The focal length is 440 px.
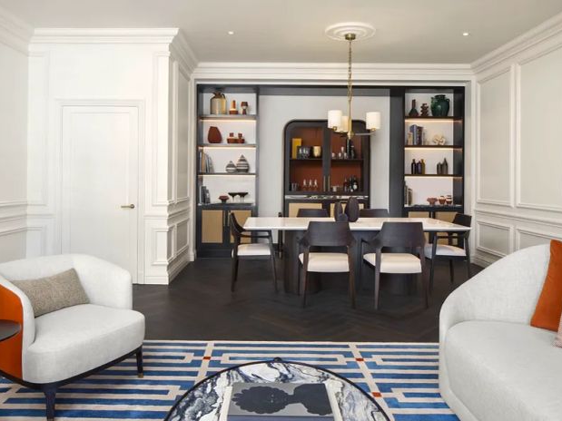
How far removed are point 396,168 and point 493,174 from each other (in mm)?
1506

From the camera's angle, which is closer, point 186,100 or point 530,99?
point 530,99

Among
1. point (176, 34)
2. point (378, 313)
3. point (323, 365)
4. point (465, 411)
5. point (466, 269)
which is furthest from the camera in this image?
point (466, 269)

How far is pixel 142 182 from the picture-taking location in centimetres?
532

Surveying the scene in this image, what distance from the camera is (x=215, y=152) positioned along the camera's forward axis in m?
7.41

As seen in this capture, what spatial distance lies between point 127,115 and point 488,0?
4102 mm

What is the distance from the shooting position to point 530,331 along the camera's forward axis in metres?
2.19

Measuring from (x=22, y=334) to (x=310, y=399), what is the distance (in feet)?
4.83

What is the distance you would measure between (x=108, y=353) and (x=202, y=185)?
17.0 ft

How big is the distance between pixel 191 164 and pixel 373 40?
3161mm

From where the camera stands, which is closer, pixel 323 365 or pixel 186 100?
pixel 323 365

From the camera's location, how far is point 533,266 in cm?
240

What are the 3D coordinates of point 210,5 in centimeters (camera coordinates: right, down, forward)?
(-73, -211, 455)

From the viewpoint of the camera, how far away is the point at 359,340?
132 inches

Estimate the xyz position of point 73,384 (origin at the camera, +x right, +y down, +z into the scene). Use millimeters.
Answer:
(-1201, 1004, 2534)

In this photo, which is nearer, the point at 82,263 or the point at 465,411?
the point at 465,411

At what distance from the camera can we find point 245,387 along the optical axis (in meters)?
1.61

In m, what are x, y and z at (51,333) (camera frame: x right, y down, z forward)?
(-1.16, 0.62, 2.22)

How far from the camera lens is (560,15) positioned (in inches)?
187

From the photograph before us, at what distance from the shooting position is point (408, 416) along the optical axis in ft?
7.24

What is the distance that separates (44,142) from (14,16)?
138 centimetres

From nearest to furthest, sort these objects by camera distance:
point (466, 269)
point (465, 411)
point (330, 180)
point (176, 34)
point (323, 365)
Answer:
point (465, 411) < point (323, 365) < point (176, 34) < point (466, 269) < point (330, 180)

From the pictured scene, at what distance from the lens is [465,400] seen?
6.78 ft
